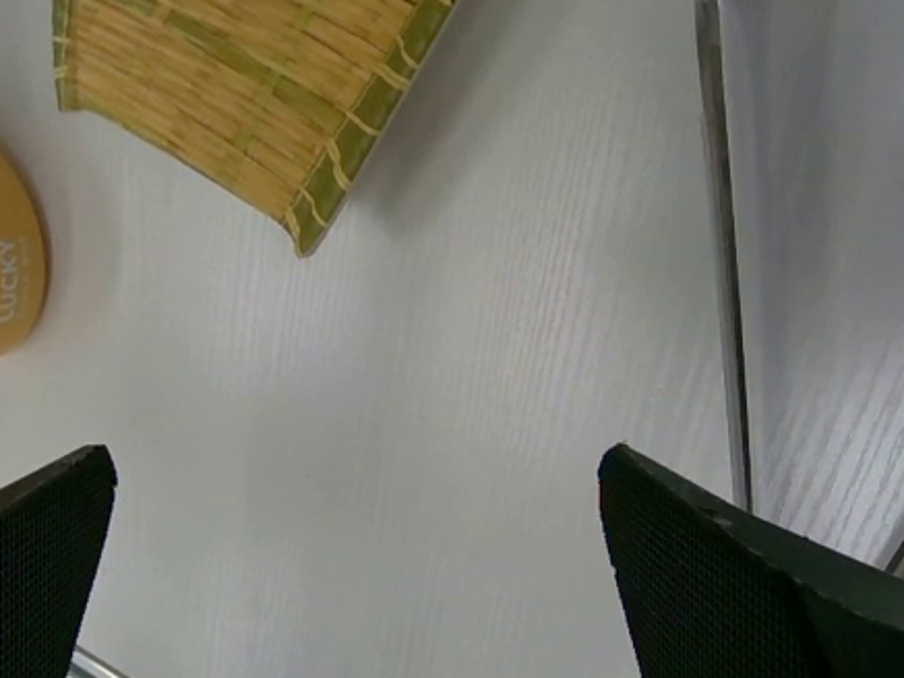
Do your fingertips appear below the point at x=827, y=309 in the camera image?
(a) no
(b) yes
b
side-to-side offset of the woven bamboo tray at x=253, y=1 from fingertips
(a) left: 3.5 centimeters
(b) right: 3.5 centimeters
a
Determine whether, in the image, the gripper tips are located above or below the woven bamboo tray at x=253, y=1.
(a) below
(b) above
a
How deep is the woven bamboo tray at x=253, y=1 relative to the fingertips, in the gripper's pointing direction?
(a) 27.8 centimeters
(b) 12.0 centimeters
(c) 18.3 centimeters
c
